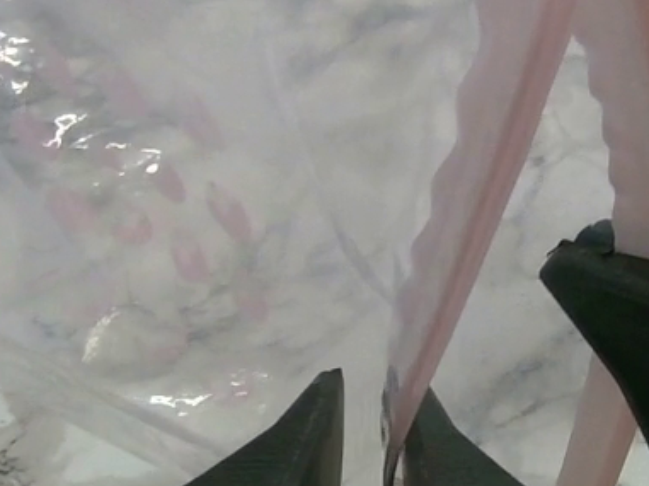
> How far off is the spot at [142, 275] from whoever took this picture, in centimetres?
37.0cm.
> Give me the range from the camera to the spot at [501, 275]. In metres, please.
0.358m.
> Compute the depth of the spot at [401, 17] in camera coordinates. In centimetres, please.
36.2cm.
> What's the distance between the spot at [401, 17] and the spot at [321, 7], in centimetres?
4.2cm.
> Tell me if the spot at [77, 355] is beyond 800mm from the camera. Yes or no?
No.
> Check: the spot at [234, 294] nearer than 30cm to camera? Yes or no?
No.
